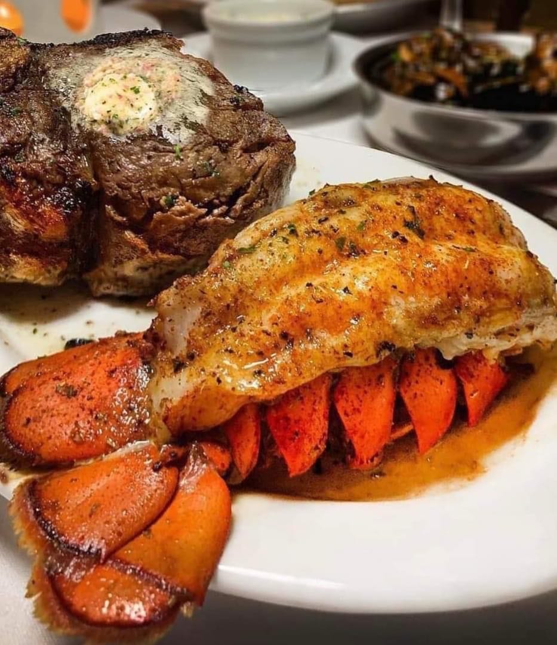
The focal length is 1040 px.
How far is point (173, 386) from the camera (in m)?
0.41
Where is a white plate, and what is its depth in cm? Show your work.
Pixel: (301, 93)
Opposite edges: (184, 49), (356, 79)
Apparent span = √((356 - 184)² + (79 - 49)²) = 175 px
Real span ≈ 12.8 cm
Distance = focal length · real span / apparent span = 1040 · 12.8 / 175 = 76.1 cm
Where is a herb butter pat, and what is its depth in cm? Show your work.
Pixel: (120, 102)
Opposite edges: (84, 101), (157, 104)
Apparent span = √((157 - 84)² + (104 - 101)²) = 73 px
Real span ≈ 3.4 cm
Distance = focal length · real span / apparent span = 1040 · 3.4 / 73 = 48.4 cm
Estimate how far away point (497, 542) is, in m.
0.38
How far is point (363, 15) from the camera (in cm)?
96.9
